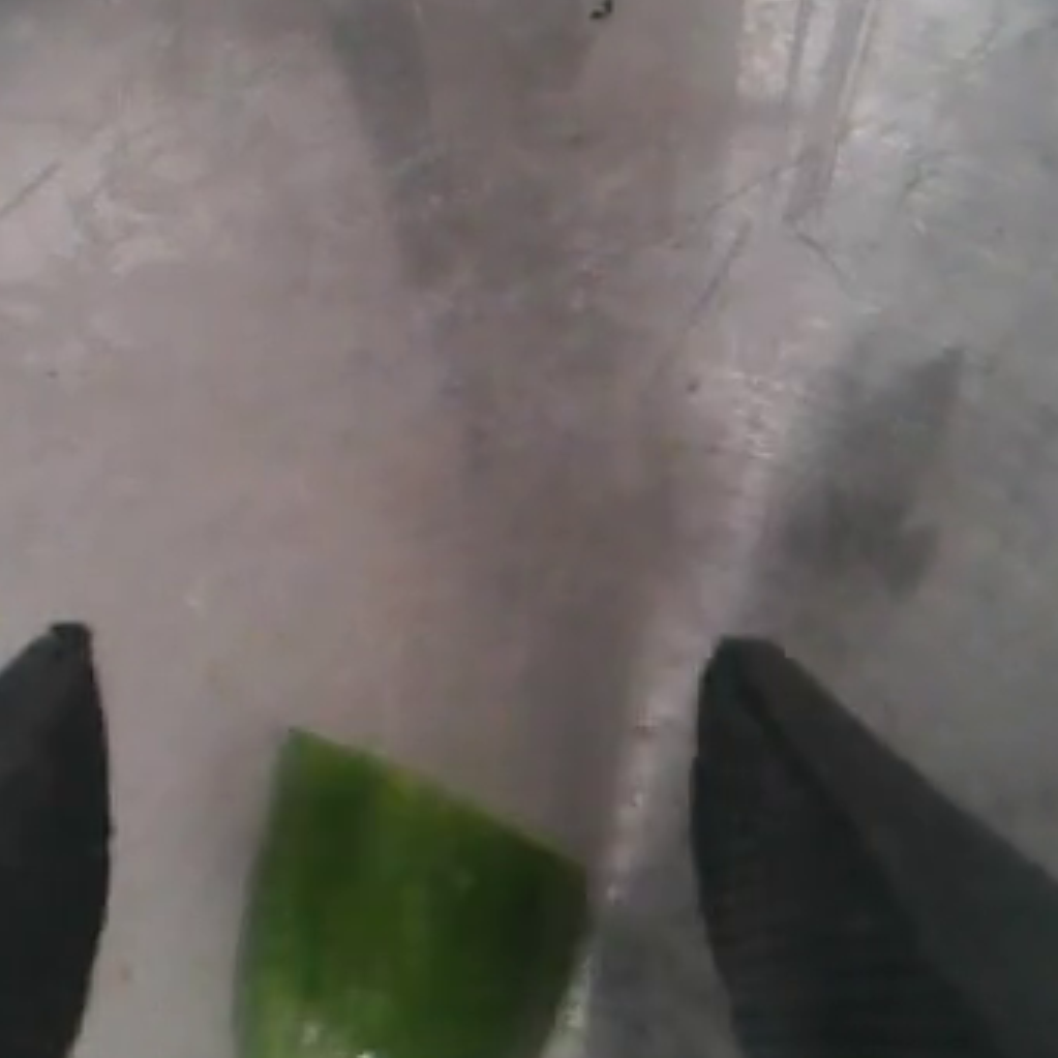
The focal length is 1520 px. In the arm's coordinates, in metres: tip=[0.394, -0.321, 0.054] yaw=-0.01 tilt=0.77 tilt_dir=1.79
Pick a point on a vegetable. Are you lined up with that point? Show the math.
Vegetable: at (407, 957)
Spot straight below the gripper: (447, 775)
Gap right in the picture ≈ -0.003 m
Gap up in the picture ≈ -0.015 m
Picture right, in the arm's axes = (cos(yaw), sin(yaw)) = (cos(-0.01), sin(-0.01)) = (1.000, -0.010)
Picture up, in the arm's axes = (-sin(yaw), cos(yaw)) = (0.010, 1.000)
Move = gap right * picture right + gap up * picture up = -0.003 * (1.000, -0.010) + (-0.015) * (0.010, 1.000) = (-0.003, -0.015) m
Goal = tip + move = (0.394, -0.321) + (-0.003, -0.015) = (0.391, -0.336) m
Distance to move = sqrt((-0.003)^2 + (-0.015)^2) = 0.015 m
Lined up (within 0.02 m)? 0.015 < 0.02, so yes
